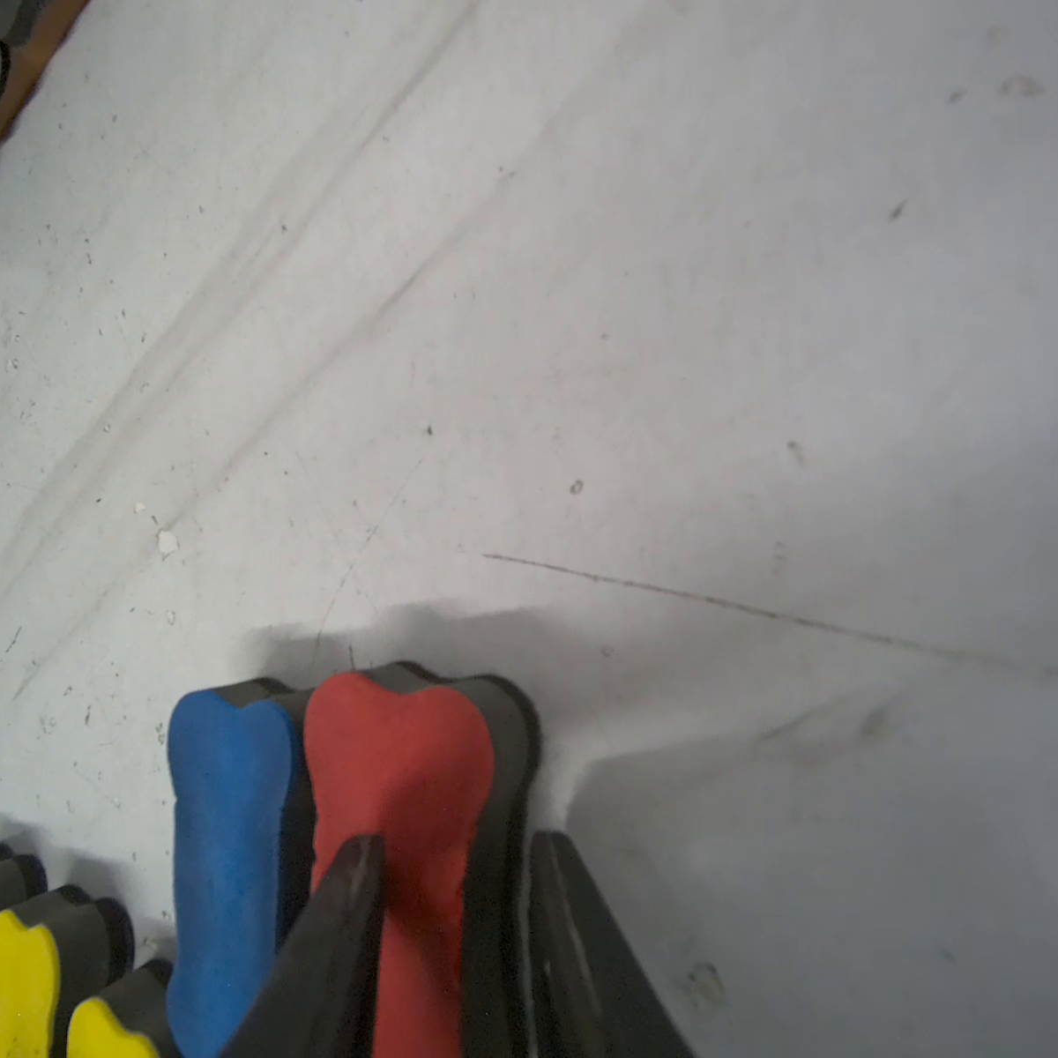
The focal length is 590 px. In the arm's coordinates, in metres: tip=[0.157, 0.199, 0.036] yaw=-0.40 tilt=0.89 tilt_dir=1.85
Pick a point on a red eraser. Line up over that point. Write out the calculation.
Red eraser: pixel (396, 759)
Where the gripper would land: (460, 868)
Gap right in the picture ≈ -0.009 m
Gap up in the picture ≈ 0.016 m
Picture right, in the arm's axes = (cos(yaw), sin(yaw)) = (cos(-0.40), sin(-0.40)) = (0.921, -0.389)
Picture up, in the arm's axes = (-sin(yaw), cos(yaw)) = (0.389, 0.921)
Move = gap right · picture right + gap up · picture up = -0.009 · (0.921, -0.389) + 0.016 · (0.389, 0.921) = (-0.002, 0.018) m
New position = tip + move = (0.157, 0.199) + (-0.002, 0.018) = (0.155, 0.217) m
Length of the move = √((-0.002)² + 0.018²) = 0.018 m
Already lined up (within 0.02 m)? 0.018 < 0.02, so yes
